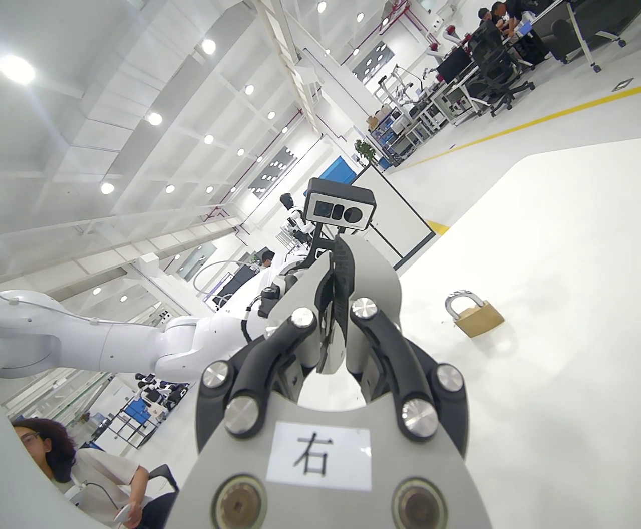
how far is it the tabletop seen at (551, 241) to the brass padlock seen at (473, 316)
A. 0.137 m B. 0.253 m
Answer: A. 0.137 m
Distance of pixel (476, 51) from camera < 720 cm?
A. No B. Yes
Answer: B. Yes
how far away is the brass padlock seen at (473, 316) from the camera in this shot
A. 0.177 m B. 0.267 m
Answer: B. 0.267 m
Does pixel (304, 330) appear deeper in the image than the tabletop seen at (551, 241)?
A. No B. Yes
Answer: A. No
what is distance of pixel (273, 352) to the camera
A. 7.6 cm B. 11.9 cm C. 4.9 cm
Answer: A. 7.6 cm
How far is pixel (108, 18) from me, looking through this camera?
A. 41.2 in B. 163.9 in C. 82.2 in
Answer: C. 82.2 in
